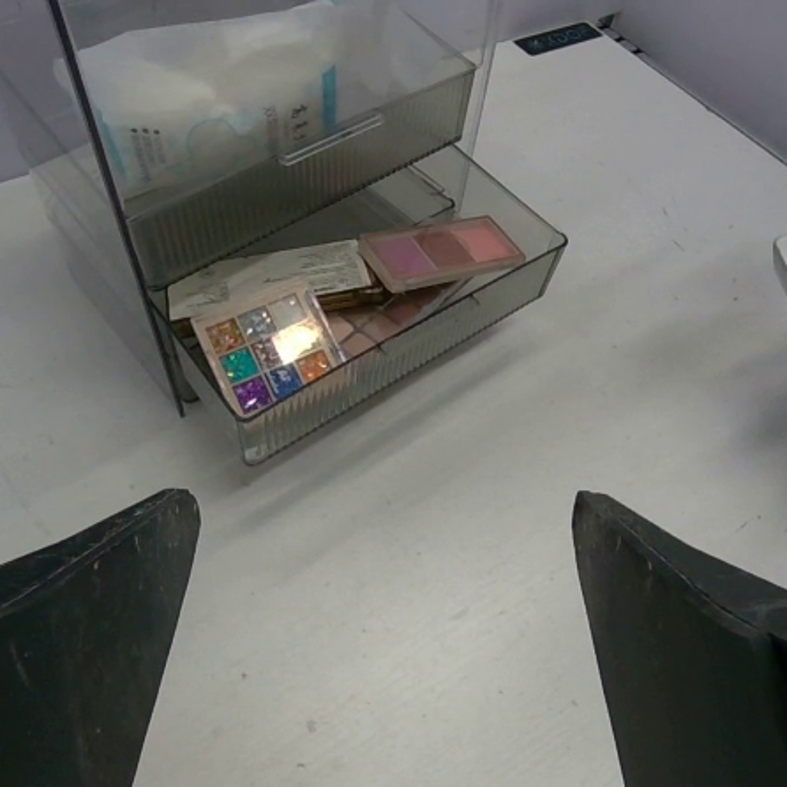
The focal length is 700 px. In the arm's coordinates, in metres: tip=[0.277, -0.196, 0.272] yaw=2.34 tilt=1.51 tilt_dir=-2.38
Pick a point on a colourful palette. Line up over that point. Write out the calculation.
Colourful palette: at (270, 348)
Going straight down, the gripper lands at: (344, 750)
Gap right in the picture: about -0.055 m
Gap up in the picture: about 0.195 m
Picture right, in the arm's axes = (cos(yaw), sin(yaw)) = (cos(2.34), sin(2.34)) = (-0.696, 0.718)
Picture up, in the arm's axes = (-sin(yaw), cos(yaw)) = (-0.718, -0.696)
Move = gap right * picture right + gap up * picture up = -0.055 * (-0.696, 0.718) + 0.195 * (-0.718, -0.696) = (-0.102, -0.175) m
Target = tip + move = (0.277, -0.196) + (-0.102, -0.175) = (0.175, -0.371) m
Distance to move = sqrt((-0.102)^2 + (-0.175)^2) = 0.203 m
Already lined up (within 0.02 m)? 0.203 >= 0.02, so no
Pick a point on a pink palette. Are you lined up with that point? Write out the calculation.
Pink palette: at (440, 249)
Going straight down, the gripper lands at: (344, 750)
Gap right in the picture: about 0.044 m
Gap up in the picture: about 0.279 m
Picture right, in the arm's axes = (cos(yaw), sin(yaw)) = (cos(2.34), sin(2.34)) = (-0.696, 0.718)
Picture up, in the arm's axes = (-sin(yaw), cos(yaw)) = (-0.718, -0.696)
Move = gap right * picture right + gap up * picture up = 0.044 * (-0.696, 0.718) + 0.279 * (-0.718, -0.696) = (-0.231, -0.163) m
Target = tip + move = (0.277, -0.196) + (-0.231, -0.163) = (0.046, -0.359) m
Distance to move = sqrt((-0.231)^2 + (-0.163)^2) = 0.283 m
Lined up (within 0.02 m)? 0.283 >= 0.02, so no
